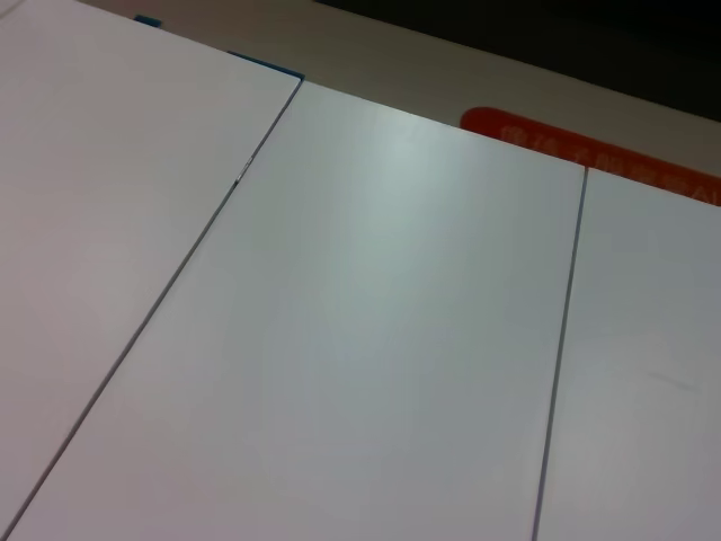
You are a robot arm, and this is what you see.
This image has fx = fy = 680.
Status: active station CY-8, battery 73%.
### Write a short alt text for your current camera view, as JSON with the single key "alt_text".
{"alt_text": "A tilted close view of smooth white panels, with part of a red shape and bits of blue beyond their far edge."}

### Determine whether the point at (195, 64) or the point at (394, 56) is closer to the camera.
The point at (195, 64).

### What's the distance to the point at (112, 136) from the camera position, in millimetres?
795 mm.

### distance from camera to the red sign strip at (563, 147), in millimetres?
2077 mm.

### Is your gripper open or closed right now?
Can't tell; no gripper is visible.

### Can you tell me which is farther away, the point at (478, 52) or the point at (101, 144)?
The point at (478, 52).

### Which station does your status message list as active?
The active station is CY-8.

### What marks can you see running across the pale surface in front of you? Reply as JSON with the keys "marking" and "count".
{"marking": "thin dark seam lines", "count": 2}

